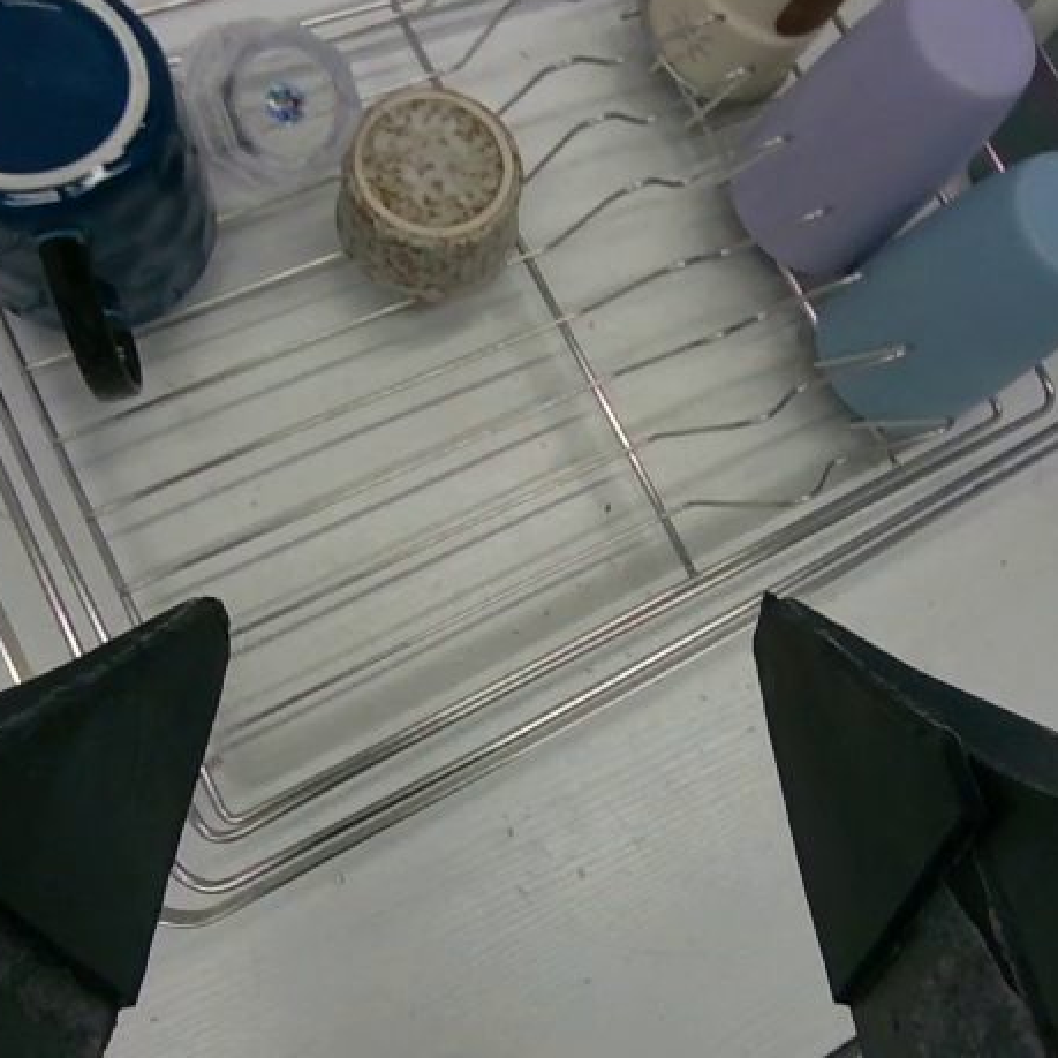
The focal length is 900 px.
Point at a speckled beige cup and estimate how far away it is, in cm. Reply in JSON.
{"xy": [434, 171], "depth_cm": 32.4}
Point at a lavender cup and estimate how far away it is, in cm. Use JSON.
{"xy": [916, 88], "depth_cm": 30.3}
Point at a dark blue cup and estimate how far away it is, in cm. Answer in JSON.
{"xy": [19, 91], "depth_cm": 25.6}
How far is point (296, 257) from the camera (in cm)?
37.7
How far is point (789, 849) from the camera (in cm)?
36.6
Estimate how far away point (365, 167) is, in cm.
31.9
